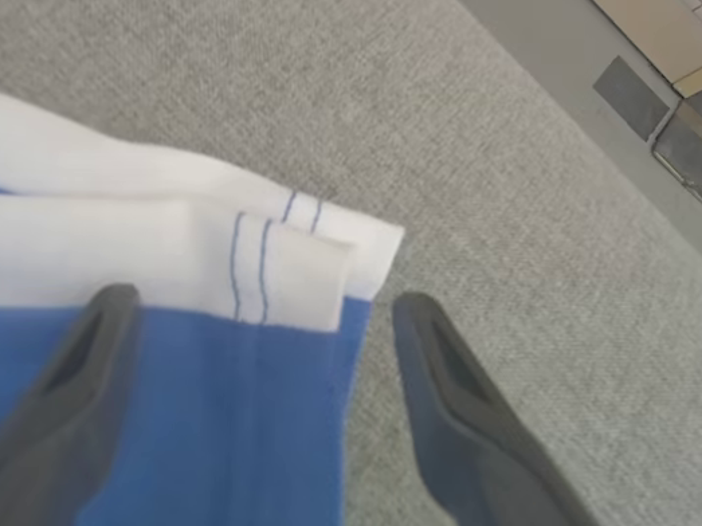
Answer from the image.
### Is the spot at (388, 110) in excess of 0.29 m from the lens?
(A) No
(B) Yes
(A)

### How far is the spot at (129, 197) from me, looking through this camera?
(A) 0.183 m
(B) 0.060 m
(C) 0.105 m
(C)

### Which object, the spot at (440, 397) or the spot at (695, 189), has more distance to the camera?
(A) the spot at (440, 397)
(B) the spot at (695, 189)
(B)

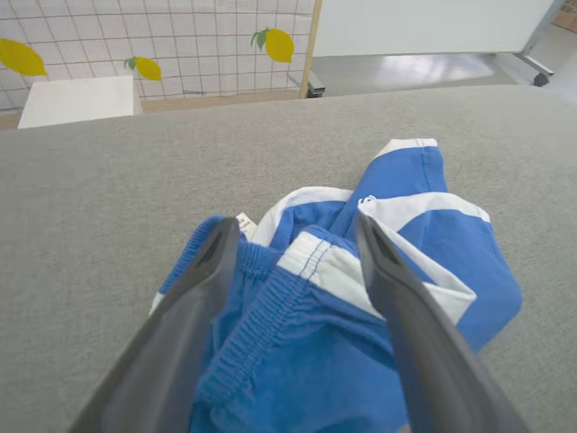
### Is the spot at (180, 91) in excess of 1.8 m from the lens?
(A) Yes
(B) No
(B)

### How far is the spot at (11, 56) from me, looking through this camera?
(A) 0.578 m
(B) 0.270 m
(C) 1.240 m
(A)

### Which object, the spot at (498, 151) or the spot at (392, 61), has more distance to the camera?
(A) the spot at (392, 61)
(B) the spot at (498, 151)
(A)

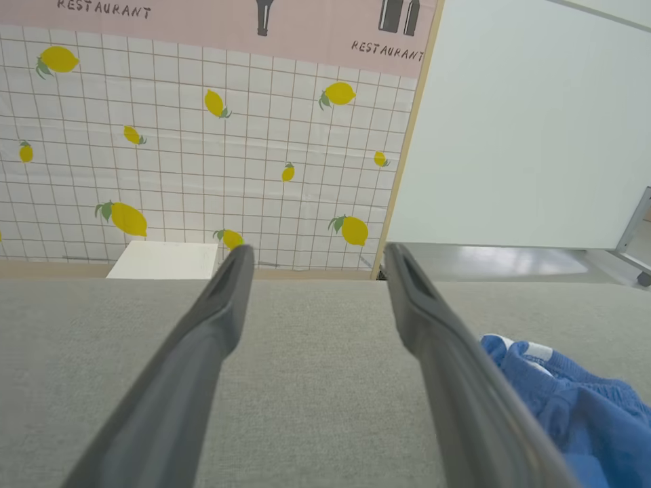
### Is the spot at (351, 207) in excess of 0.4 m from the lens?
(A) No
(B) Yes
(B)

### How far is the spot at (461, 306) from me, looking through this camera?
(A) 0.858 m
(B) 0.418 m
(B)

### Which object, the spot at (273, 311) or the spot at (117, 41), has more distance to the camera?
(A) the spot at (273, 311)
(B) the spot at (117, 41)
(B)

